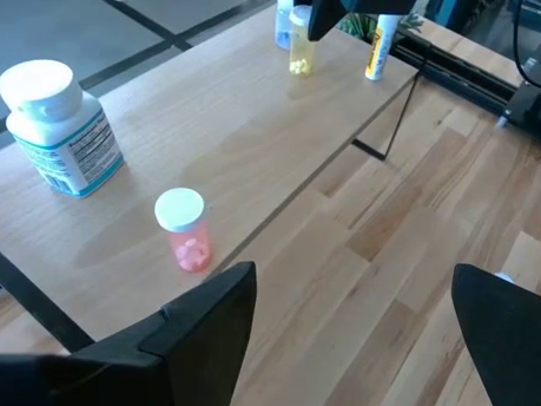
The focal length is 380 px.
(1) If a robot sorting these two by position mixed up its rule and ordered them right-to-left instead of left-to-right, which comes first, the pink vial or the large white labelled bottle at [57, 122]?
[1] the pink vial
[2] the large white labelled bottle
Solution: [1]
(2) If this photo were flipped horizontally, which side would the large white labelled bottle at [57, 122] be on, right or left?
[1] left
[2] right
Solution: [2]
(3) Cutting away the image from the bottom up, is the large white labelled bottle at [57, 122] gone before the pink vial?
[1] yes
[2] no
Solution: [2]
(4) As a diptych made by cutting this image in two, which panel shows the pink vial, right or left?
[1] left
[2] right
Solution: [1]
